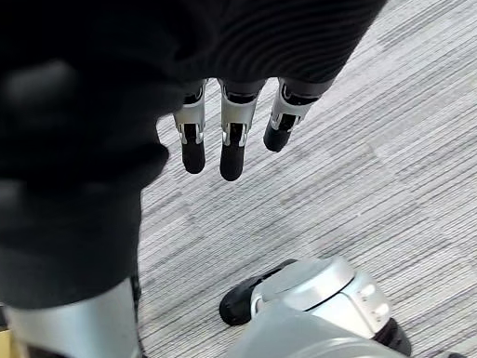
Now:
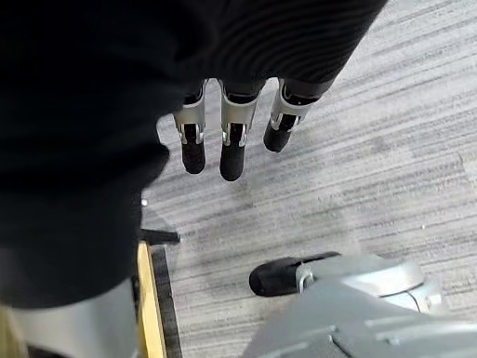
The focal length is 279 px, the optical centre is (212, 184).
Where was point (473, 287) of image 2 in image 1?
[419, 258]
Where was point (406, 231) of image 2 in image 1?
[346, 222]
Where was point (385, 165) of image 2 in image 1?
[311, 167]
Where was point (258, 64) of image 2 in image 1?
on the gripper
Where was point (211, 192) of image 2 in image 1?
[163, 234]
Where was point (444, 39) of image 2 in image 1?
hidden
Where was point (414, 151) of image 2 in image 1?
[331, 149]
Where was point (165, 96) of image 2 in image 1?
on the gripper
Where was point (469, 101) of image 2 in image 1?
[362, 96]
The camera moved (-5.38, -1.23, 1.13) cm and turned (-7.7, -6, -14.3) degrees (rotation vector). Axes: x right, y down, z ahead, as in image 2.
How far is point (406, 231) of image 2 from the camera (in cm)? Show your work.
In image 1: (346, 222)
Lens distortion: small
Without the rotation = (346, 222) rotated by (7.7, 6, 14.3) degrees = (371, 222)
Disparity in x = 371 − 406 = -35 px
Pixels from centre = 371 − 212 = 159 px
Depth = (focal length × move right − pixels from centre × move ahead) ÷ disparity = (279 × (-5.38) − 159 × 1.13) ÷ (-35) = (-1501.02 − 179.67) ÷ (-35) = -1680.69 ÷ (-35) = 48.0 cm
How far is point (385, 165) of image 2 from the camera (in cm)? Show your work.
In image 1: (311, 167)
Lens distortion: small
Without the rotation = (311, 167) rotated by (7.7, 6, 14.3) degrees = (352, 158)
Disparity in x = 352 − 385 = -33 px
Pixels from centre = 352 − 212 = 140 px
Depth = (focal length × move right − pixels from centre × move ahead) ÷ disparity = (279 × (-5.38) − 140 × 1.13) ÷ (-33) = (-1501.02 − 158.2) ÷ (-33) = -1659.22 ÷ (-33) = 50.3 cm
